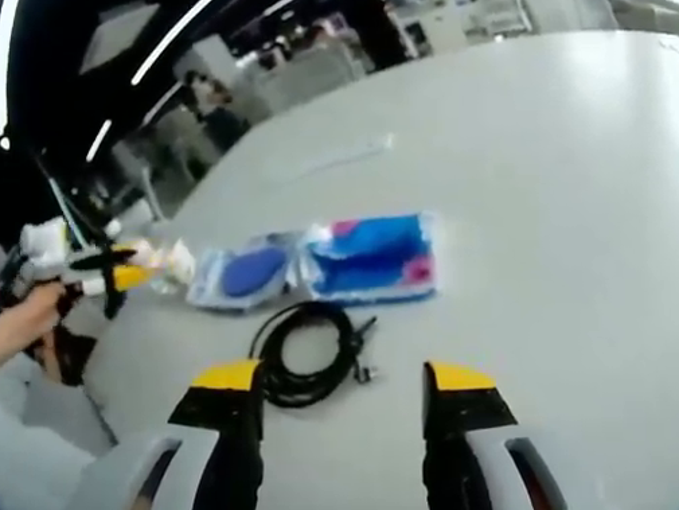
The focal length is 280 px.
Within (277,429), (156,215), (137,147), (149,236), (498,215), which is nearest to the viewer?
(277,429)

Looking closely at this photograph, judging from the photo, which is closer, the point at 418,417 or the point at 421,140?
the point at 418,417

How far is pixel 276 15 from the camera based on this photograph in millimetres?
2463

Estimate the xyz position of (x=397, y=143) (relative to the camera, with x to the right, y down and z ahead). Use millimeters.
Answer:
(96, -183, 439)

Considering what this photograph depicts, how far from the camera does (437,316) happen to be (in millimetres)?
221

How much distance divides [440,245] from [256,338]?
20.7cm

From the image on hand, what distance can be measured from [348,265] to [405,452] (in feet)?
0.603

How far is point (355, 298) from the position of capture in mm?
267

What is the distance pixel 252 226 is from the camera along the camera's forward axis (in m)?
0.485

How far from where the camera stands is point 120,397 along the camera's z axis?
0.340 meters

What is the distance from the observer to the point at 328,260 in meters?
0.294

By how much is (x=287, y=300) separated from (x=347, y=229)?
0.108 metres

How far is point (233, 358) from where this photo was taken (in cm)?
29.4

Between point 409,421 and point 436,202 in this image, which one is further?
point 436,202

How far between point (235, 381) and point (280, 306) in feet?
0.771

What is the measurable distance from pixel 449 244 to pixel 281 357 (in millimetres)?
197

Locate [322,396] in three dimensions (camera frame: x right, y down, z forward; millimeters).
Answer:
(-13, 111, 203)

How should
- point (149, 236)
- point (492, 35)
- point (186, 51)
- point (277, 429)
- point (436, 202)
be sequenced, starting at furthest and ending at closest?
point (186, 51) → point (492, 35) → point (149, 236) → point (436, 202) → point (277, 429)

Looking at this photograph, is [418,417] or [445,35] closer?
[418,417]

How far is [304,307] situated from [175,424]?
0.715 feet

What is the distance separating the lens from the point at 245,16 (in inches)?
105.41

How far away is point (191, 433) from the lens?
5.7cm

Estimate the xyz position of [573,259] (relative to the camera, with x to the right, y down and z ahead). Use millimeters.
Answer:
(197, 8, 181)
